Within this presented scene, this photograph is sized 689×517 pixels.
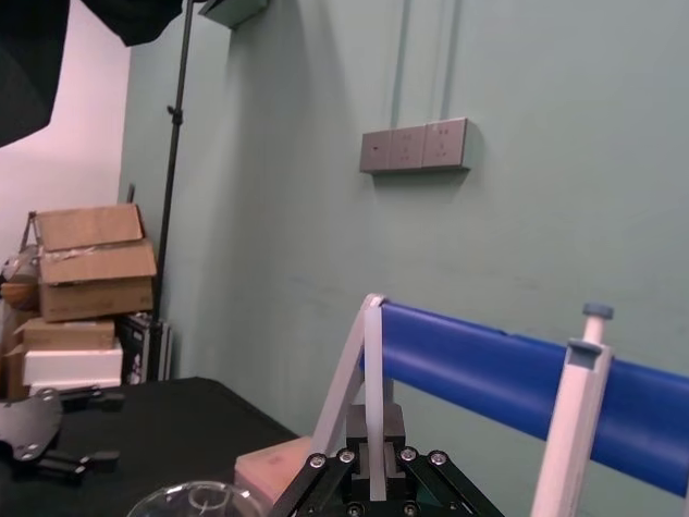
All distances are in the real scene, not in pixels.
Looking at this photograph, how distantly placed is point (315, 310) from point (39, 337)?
46.30 inches

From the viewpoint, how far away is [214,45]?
64.75 inches

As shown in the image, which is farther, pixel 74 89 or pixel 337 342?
pixel 74 89

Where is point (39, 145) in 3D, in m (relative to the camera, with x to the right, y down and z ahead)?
(-1.578, -0.586, 2.216)

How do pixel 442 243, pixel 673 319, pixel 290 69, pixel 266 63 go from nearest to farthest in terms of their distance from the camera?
pixel 673 319, pixel 442 243, pixel 290 69, pixel 266 63

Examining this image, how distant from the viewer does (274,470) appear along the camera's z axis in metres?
0.49

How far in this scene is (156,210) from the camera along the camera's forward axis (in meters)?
2.04

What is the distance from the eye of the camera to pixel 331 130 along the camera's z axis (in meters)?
1.10

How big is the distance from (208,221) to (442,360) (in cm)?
139.4

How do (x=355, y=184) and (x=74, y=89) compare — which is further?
(x=74, y=89)

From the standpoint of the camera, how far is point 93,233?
1.71 m

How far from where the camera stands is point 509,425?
12.44 inches

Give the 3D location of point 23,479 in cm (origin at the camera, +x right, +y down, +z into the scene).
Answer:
(-27.6, 19.0, 36.5)

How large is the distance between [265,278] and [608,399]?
110.0 centimetres

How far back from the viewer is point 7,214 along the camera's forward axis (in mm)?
2178

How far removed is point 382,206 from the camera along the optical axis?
958mm

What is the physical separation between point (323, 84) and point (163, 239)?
2.032 feet

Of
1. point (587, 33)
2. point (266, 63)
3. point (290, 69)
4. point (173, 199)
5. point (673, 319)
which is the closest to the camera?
point (673, 319)

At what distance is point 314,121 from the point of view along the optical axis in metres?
1.16

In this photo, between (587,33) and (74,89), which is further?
(74,89)

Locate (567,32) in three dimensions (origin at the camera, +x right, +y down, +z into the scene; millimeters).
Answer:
(356, -362, 682)

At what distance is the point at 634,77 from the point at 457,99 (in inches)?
11.67

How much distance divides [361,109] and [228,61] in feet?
2.61
